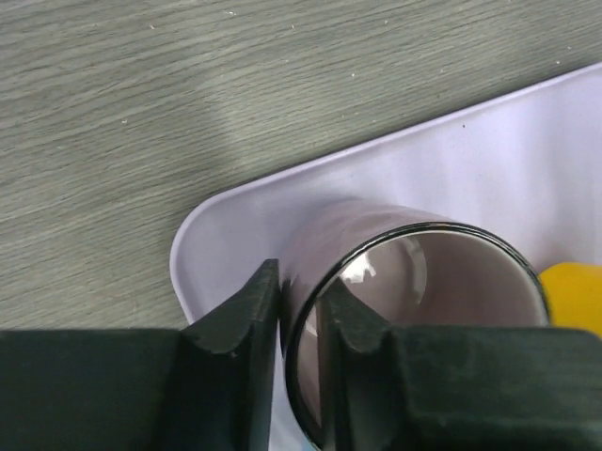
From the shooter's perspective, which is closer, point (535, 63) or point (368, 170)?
point (368, 170)

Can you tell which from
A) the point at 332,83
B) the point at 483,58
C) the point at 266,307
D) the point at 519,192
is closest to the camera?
the point at 266,307

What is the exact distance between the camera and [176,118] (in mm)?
168

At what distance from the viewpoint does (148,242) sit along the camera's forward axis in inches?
6.83

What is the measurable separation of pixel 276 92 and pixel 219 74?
28 mm

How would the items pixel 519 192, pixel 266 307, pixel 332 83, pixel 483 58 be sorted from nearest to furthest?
pixel 266 307, pixel 332 83, pixel 483 58, pixel 519 192

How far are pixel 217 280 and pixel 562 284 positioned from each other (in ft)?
0.683

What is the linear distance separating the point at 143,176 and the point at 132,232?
2.7cm

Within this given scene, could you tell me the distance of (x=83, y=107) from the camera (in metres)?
0.157

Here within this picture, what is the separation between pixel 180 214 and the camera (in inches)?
6.93

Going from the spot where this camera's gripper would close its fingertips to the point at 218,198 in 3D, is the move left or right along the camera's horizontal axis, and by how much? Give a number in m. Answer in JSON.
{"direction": "left", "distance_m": 0.035}

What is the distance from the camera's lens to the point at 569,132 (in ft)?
0.763

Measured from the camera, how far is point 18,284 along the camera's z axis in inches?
6.33

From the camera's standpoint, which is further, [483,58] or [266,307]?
[483,58]

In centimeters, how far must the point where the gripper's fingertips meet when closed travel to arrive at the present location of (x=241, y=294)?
4.7

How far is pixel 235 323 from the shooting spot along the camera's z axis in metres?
0.084

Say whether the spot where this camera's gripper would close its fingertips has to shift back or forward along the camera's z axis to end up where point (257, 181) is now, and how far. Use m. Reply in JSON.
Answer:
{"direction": "forward", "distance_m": 0.020}

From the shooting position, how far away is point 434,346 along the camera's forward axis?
3.4cm

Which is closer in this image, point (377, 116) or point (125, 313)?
point (125, 313)

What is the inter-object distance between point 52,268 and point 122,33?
108 mm

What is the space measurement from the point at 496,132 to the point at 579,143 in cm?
6.8

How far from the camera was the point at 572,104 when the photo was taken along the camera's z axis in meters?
0.229

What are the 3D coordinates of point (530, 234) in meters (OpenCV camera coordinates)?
(0.149, 0.005, 0.238)

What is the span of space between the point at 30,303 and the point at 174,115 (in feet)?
0.349

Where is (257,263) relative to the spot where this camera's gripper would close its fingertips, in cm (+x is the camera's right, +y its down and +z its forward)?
(-2.0, 0.2, 3.7)

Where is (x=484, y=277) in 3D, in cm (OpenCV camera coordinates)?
(7.6, 2.1, 15.2)

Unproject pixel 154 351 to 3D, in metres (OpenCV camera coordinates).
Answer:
(-0.013, 0.011, 0.033)
